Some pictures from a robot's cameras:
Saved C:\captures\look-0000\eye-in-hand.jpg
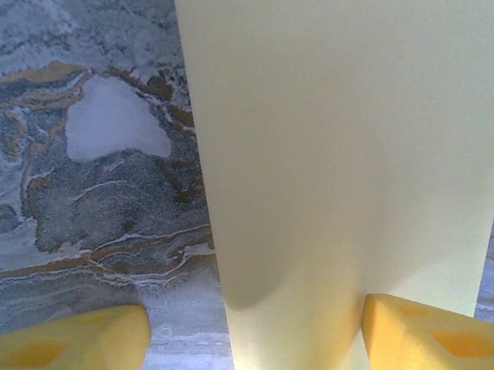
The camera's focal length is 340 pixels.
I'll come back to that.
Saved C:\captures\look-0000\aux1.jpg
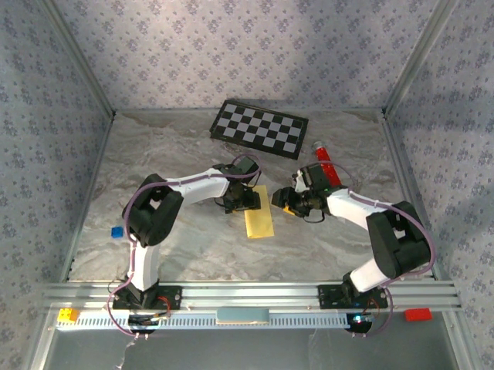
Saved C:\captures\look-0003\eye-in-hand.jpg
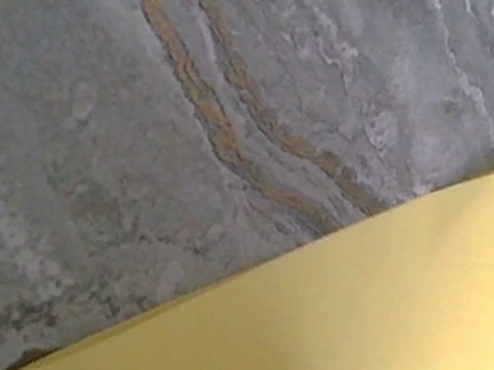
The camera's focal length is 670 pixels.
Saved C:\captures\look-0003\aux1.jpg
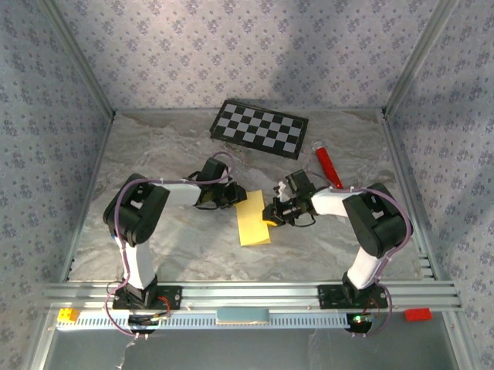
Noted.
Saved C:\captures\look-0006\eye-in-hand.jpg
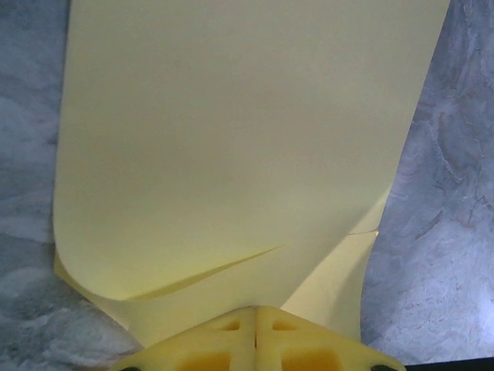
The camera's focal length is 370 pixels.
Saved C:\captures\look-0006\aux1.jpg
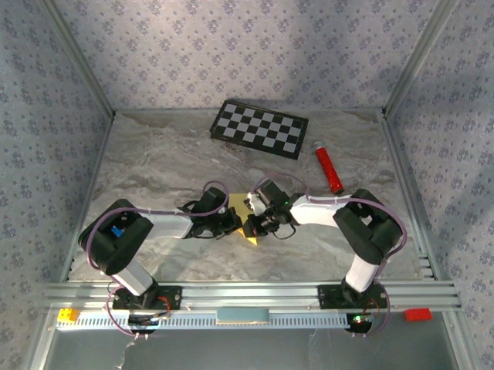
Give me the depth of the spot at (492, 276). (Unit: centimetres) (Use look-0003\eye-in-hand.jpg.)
12.0 cm.

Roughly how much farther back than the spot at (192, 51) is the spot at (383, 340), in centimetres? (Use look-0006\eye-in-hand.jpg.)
10.0 cm.

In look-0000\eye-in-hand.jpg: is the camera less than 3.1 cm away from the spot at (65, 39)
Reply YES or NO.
NO.

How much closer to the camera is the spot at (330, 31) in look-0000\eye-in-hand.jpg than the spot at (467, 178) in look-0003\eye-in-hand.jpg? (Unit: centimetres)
3.7 cm.

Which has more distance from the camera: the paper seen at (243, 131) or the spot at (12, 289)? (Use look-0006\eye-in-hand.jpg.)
The paper seen at (243, 131).

